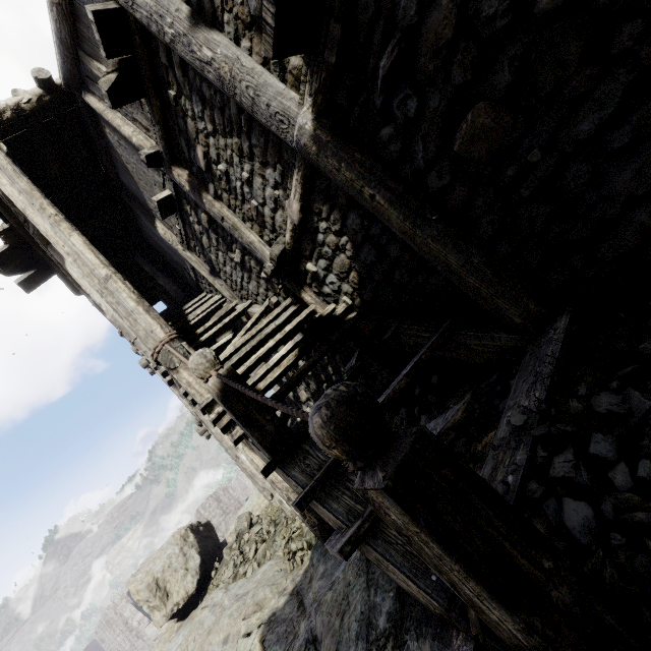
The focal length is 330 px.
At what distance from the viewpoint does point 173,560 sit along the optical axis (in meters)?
9.22

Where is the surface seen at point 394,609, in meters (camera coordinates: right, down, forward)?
(0.44, 1.82, 2.08)

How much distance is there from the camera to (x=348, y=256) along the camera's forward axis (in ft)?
12.9

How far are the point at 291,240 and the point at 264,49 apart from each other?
222 centimetres

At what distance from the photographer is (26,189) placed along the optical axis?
16.5 feet

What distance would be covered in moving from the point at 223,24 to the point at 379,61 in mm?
1823

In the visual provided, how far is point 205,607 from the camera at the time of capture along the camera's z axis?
23.1 feet

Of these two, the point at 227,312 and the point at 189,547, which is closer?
the point at 227,312

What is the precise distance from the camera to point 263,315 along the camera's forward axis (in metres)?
6.44

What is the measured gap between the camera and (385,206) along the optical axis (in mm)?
2865

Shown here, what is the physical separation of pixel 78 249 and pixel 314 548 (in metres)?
5.33

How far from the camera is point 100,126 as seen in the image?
6730mm

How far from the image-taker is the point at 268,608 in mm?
4238

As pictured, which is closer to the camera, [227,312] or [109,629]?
[227,312]

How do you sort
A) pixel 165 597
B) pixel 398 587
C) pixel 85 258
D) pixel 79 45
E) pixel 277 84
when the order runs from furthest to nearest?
pixel 165 597 > pixel 79 45 > pixel 85 258 > pixel 277 84 > pixel 398 587

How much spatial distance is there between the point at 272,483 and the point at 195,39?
16.4ft

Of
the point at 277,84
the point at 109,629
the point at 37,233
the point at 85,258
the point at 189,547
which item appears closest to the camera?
the point at 277,84

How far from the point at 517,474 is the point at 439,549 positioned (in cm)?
106

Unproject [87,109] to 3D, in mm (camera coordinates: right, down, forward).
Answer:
(-4669, -4249, 6398)

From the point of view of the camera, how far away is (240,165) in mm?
4324

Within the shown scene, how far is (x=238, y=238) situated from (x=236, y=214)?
0.40 m

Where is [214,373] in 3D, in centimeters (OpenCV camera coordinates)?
(-101, 44, 294)

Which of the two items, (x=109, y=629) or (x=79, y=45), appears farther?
(x=109, y=629)
